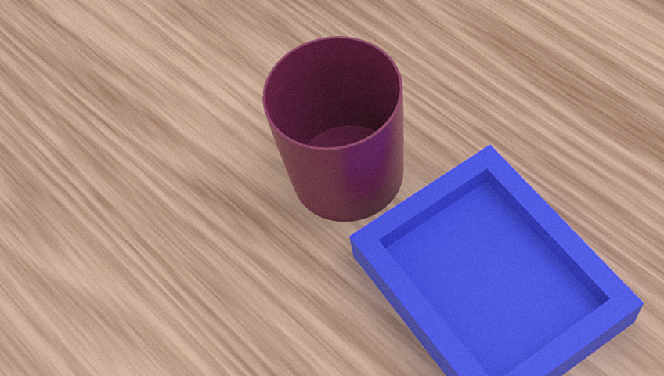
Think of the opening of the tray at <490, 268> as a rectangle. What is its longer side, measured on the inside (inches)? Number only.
2.8
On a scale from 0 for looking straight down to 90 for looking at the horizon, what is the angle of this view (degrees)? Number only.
31
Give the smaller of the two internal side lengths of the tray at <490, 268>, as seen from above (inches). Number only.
2.1
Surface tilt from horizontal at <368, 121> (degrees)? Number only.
87
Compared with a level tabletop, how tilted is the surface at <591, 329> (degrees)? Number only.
0
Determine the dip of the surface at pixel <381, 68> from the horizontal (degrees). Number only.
88
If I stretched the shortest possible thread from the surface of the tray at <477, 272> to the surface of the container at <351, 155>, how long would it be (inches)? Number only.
0.4
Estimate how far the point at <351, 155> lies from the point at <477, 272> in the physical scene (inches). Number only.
2.8
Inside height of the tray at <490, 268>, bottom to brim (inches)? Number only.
0.4
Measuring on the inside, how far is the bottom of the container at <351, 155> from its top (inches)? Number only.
2.3
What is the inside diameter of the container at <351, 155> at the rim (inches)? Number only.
2.0
